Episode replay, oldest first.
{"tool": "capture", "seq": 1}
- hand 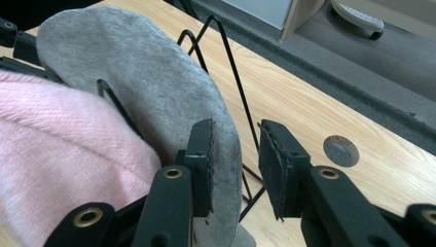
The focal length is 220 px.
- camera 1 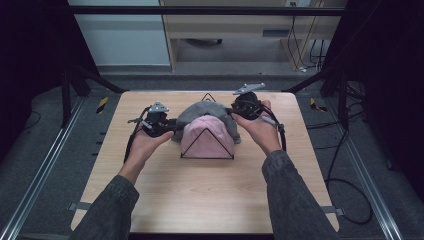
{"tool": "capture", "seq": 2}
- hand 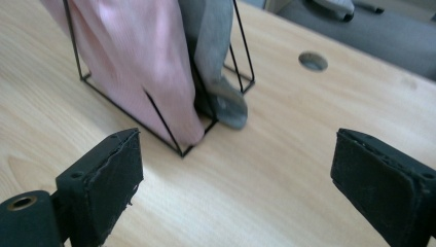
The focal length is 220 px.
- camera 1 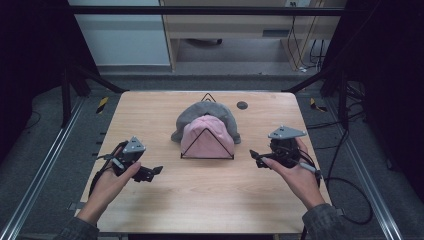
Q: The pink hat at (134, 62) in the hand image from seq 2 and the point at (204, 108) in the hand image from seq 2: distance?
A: 13.0cm.
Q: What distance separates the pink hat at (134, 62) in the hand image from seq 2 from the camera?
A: 16.9cm.
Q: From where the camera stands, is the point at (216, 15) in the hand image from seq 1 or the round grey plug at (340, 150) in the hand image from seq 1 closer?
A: The round grey plug at (340, 150) in the hand image from seq 1.
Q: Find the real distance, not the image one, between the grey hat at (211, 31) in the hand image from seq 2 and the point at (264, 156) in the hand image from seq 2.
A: 15.4cm.
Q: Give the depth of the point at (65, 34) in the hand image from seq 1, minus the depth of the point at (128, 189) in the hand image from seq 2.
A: 6.2cm.
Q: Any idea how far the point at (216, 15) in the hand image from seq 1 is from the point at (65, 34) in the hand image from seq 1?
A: 158.6cm.
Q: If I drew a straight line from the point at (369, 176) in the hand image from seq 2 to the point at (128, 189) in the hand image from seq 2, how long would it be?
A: 8.5cm.
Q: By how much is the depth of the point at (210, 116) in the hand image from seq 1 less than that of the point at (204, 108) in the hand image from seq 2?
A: 17.3cm.
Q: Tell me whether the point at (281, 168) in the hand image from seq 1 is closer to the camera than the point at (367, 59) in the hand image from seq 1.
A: Yep.
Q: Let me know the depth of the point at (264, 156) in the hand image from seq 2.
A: 26.6cm.
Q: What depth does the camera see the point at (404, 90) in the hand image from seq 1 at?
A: 122.3cm.
